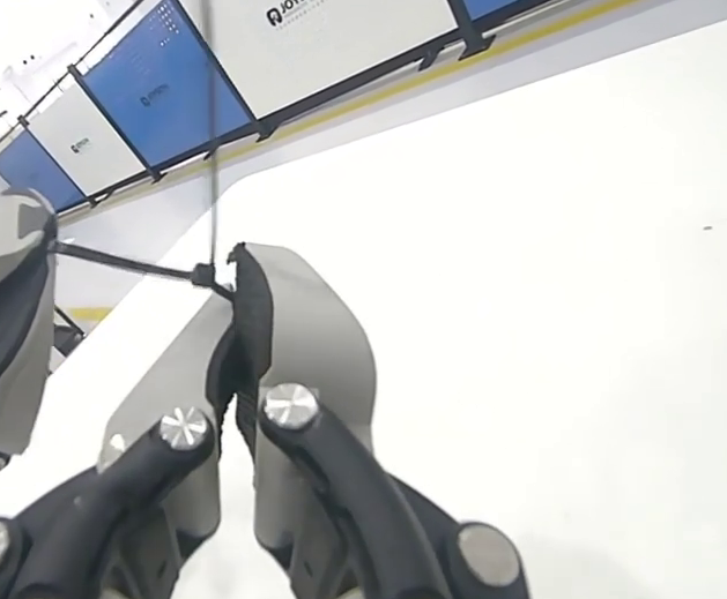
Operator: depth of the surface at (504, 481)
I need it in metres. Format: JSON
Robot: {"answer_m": 0.226}
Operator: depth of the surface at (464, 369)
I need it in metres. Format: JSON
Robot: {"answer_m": 0.277}
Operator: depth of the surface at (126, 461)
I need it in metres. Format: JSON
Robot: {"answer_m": 0.074}
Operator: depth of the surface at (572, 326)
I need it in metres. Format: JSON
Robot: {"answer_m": 0.266}
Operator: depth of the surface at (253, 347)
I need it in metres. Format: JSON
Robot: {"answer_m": 0.105}
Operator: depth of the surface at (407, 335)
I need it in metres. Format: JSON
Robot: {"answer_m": 0.314}
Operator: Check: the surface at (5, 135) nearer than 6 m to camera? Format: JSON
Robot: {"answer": true}
